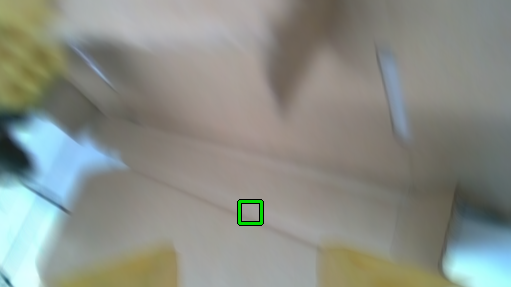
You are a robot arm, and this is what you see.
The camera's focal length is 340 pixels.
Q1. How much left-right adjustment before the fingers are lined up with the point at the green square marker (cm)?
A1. It's 0.4 cm to the right.

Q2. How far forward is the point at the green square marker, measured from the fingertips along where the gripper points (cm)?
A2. Roughly 12.9 cm.

